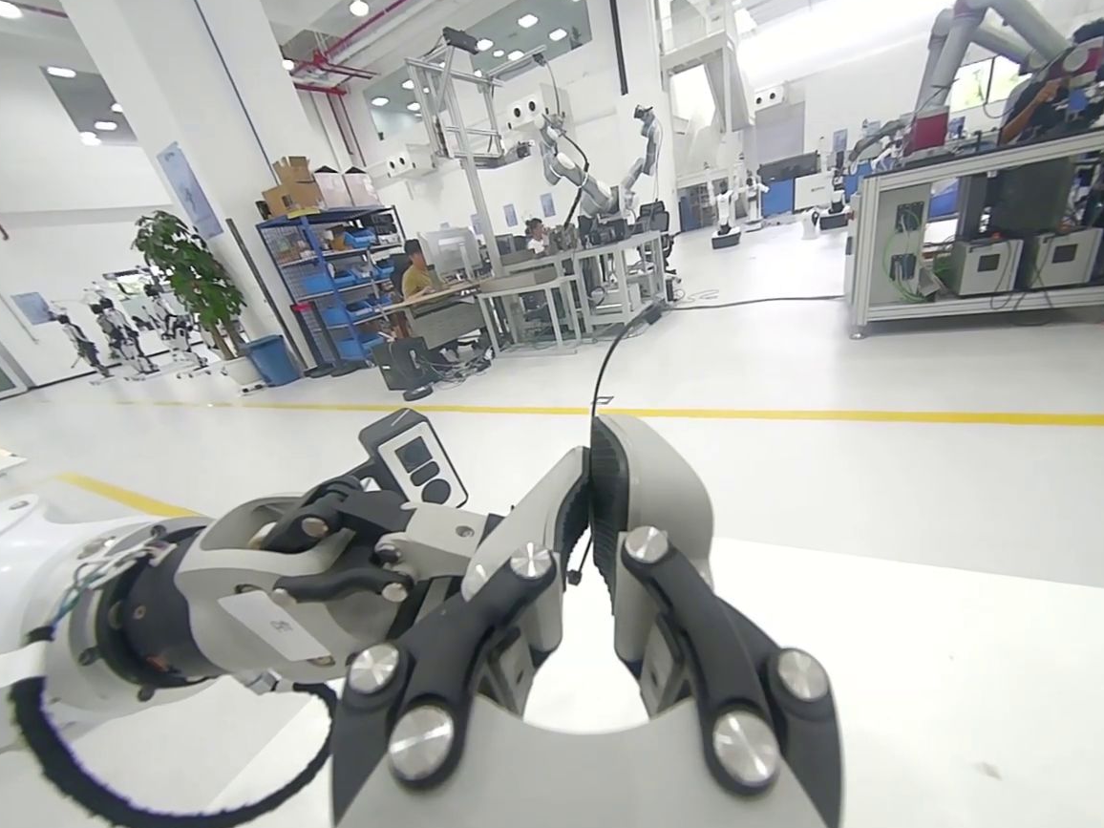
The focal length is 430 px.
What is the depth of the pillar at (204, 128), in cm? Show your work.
Real size ≈ 145.6 cm
Edge pixels: (150, 159), (291, 80)
Size in pixels = √((291 - 150)² + (159 - 80)²) = 162 px
Depth = focal length · real size / size in pixels = 430 · 145.6 / 162 = 386.5 cm
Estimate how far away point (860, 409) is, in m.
1.993
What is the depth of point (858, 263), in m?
2.622
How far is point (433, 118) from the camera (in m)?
3.630
